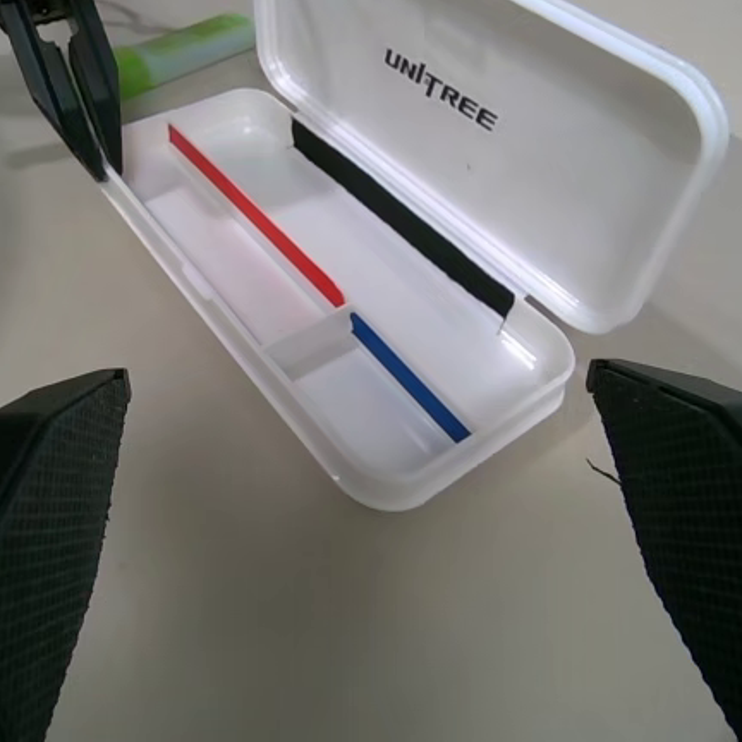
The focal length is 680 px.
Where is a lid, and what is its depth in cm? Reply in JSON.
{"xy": [550, 141], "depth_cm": 19.9}
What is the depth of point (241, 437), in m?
0.215
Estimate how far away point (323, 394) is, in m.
0.223
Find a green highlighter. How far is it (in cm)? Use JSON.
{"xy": [196, 47], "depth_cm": 35.9}
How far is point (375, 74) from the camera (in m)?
0.260
